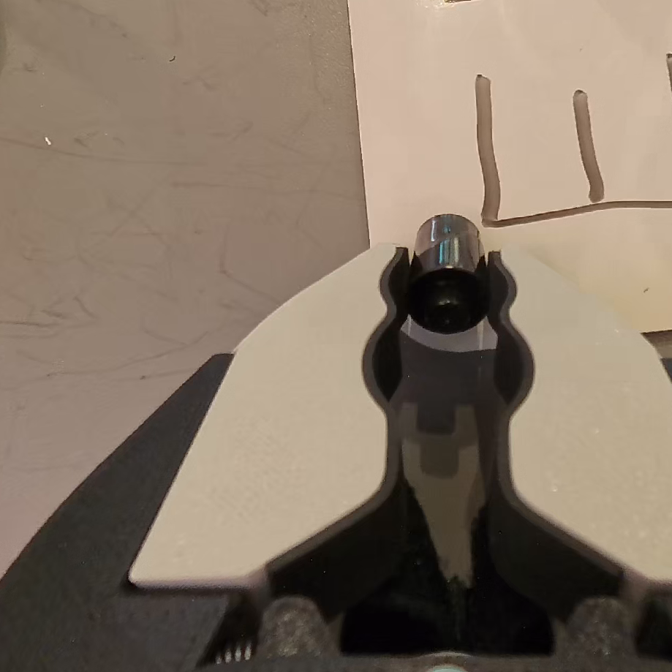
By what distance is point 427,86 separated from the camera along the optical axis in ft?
0.50

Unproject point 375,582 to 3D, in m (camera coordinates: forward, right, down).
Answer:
(0.077, 0.006, 0.031)

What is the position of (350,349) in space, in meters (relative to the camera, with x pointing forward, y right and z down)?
(0.095, 0.003, 0.001)

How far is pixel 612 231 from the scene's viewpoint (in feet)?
0.46

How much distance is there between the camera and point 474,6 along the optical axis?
15.3 cm

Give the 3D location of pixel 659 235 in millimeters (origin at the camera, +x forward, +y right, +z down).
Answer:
(138, 84, -27)

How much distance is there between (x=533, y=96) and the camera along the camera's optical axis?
14.7 cm

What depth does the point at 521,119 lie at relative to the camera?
0.483 ft

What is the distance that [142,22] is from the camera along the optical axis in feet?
0.54

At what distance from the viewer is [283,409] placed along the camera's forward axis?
0.284 ft

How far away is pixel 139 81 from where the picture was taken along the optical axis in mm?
162

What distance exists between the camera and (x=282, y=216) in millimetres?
153
